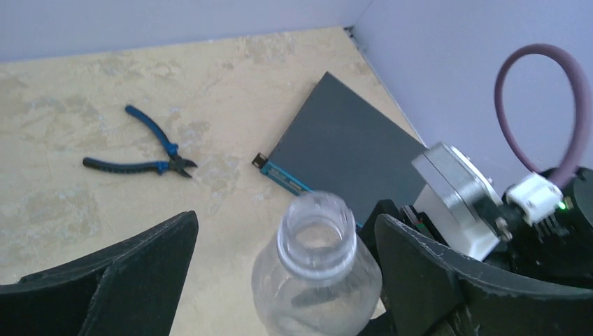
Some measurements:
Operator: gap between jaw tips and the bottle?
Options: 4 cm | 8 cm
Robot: 4 cm
